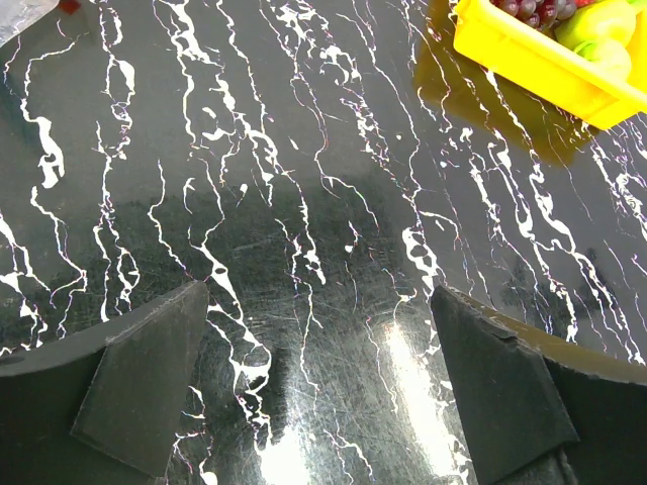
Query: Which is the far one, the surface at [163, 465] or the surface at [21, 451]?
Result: The surface at [163, 465]
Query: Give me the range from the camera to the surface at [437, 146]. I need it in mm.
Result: ~372 millimetres
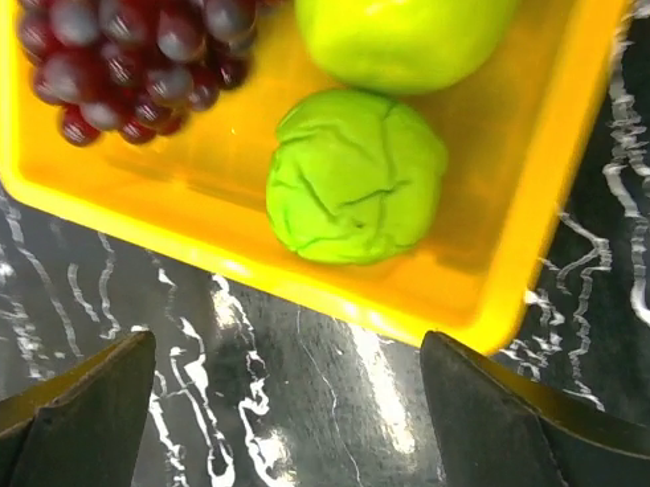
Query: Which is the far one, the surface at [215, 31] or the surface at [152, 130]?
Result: The surface at [152, 130]
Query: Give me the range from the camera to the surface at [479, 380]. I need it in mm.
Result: ~104 millimetres
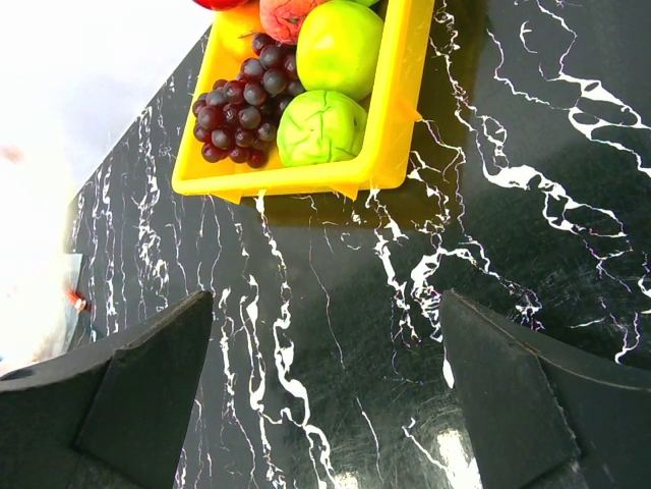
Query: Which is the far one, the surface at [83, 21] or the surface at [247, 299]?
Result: The surface at [83, 21]
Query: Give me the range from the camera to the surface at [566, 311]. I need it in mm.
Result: ~211 millimetres
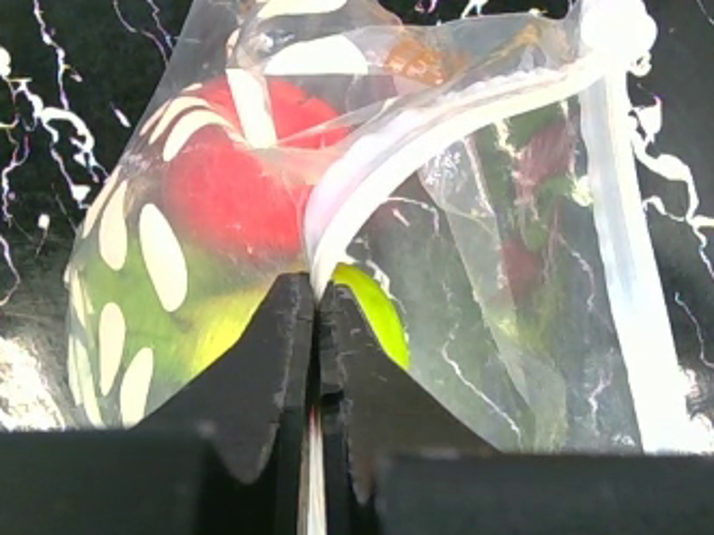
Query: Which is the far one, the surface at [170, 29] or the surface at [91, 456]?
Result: The surface at [170, 29]
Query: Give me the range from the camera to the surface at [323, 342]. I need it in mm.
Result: ~116 millimetres
